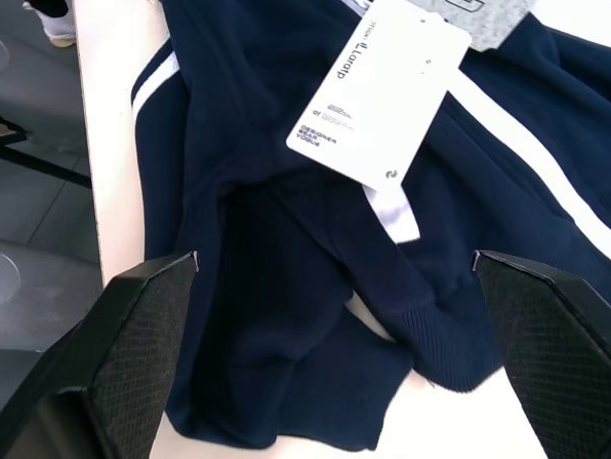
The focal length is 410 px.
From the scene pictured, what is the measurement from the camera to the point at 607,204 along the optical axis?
0.696ft

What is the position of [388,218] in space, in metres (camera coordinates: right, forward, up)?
(0.040, 0.195, 0.005)

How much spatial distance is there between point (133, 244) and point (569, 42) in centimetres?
26.0

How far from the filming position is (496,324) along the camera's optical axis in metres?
0.092

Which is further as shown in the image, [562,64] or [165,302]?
[562,64]

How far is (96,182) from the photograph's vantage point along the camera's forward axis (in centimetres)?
22.1

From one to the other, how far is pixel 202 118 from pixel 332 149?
0.067 metres

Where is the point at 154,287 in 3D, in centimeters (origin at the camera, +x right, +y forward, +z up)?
(-2.8, 7.5, -1.1)

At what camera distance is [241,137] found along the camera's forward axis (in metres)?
0.203

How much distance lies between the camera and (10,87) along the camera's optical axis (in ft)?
1.329

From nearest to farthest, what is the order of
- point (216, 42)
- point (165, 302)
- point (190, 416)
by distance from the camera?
point (165, 302) → point (190, 416) → point (216, 42)

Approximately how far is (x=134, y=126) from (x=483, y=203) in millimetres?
182

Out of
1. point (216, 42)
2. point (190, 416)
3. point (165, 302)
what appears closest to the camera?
point (165, 302)

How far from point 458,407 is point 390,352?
2.08 inches

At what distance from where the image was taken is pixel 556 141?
21.2 cm

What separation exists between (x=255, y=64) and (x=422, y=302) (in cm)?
14.9

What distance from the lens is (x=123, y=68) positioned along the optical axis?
0.246 m

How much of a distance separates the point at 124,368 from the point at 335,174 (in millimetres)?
143

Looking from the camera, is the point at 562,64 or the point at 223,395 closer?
the point at 223,395

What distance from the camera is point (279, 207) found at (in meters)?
0.190

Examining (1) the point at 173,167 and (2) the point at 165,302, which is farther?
(1) the point at 173,167

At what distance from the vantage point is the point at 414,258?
0.194 m

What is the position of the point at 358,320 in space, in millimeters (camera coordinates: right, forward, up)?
(24, 184, -42)
